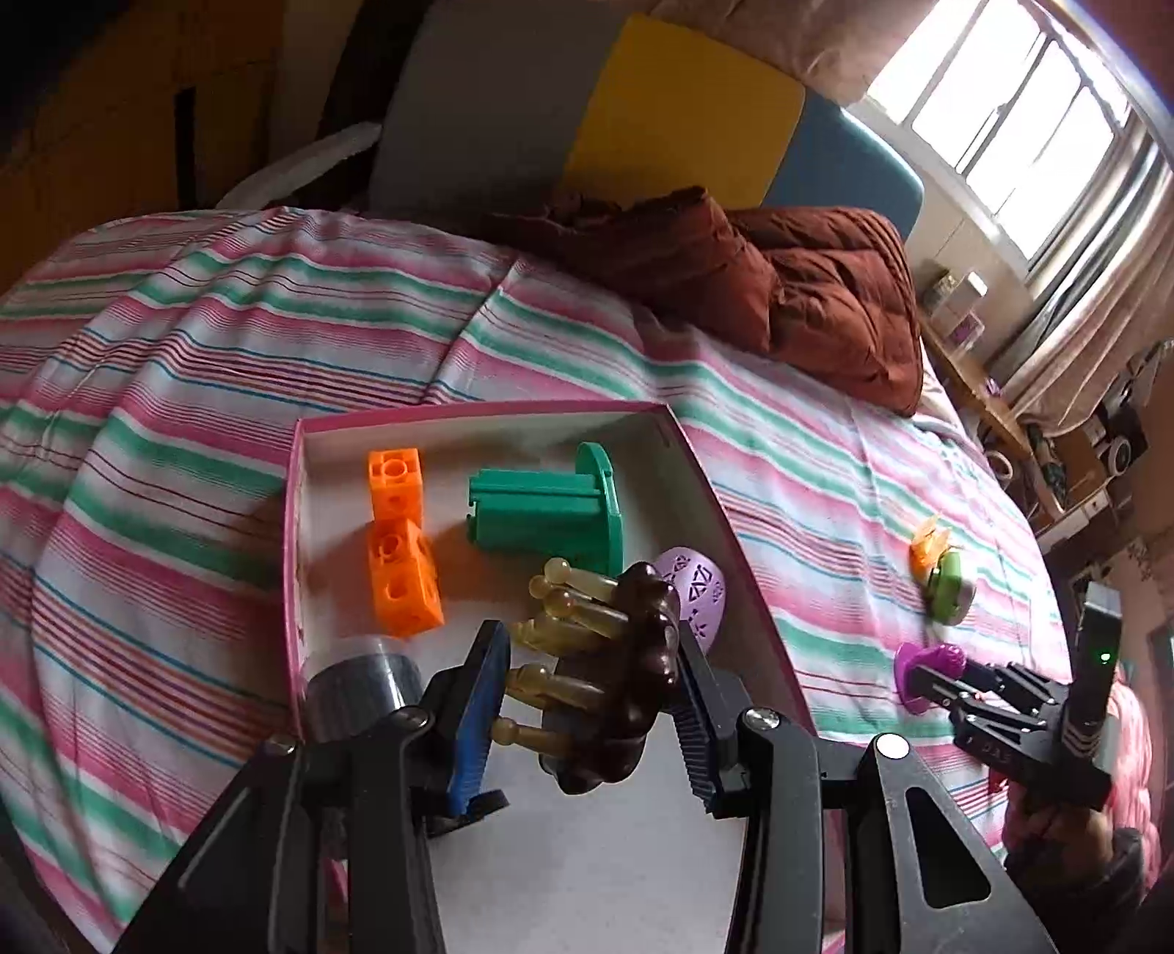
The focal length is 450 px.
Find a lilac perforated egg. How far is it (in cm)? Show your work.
Location: (690, 571)
Edge pixels: (676, 547), (718, 627)
Apparent size = sqrt((718 - 676)**2 + (627 - 547)**2) = 90 px
Physical size ~ 3.9 cm
Distance = focal length * physical size / apparent size = 450 * 3.9 / 90 = 19.5 cm
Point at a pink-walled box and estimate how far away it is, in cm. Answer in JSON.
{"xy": [625, 866], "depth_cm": 13.8}
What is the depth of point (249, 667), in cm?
13.6
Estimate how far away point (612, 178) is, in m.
0.662
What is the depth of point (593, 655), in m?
0.100
